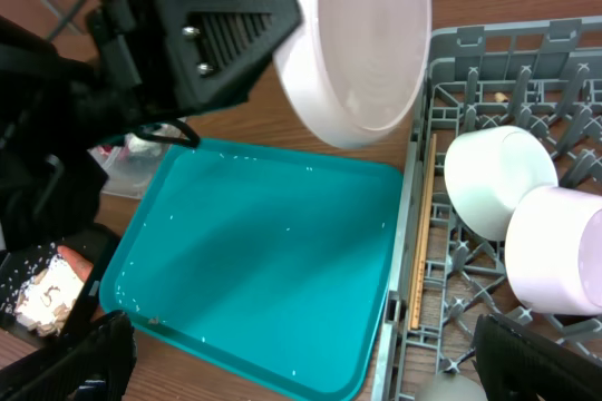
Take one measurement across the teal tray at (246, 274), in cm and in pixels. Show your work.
Real size ≈ 30.9 cm
Opposite edges: (230, 369), (267, 149)
Size in pixels = √((267 - 230)² + (369 - 149)²) = 223 px
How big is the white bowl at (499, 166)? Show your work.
Real size ≈ 10.5 cm
Opposite edges: (457, 212), (532, 135)
Size in pixels = √((532 - 457)² + (212 - 135)²) = 107 px
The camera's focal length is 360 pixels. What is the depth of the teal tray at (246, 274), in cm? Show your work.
Depth = focal length × real size / size in pixels = 360 × 30.9 / 223 = 49.9 cm
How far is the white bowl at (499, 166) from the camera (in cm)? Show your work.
Depth = focal length × real size / size in pixels = 360 × 10.5 / 107 = 35.3 cm
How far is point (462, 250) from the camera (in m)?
0.38
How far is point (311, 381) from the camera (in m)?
0.41
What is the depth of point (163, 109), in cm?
21.4
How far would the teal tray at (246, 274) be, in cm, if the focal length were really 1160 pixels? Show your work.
Depth = focal length × real size / size in pixels = 1160 × 30.9 / 223 = 160.7 cm
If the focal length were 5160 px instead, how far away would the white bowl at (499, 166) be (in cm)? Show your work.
Depth = focal length × real size / size in pixels = 5160 × 10.5 / 107 = 506.4 cm
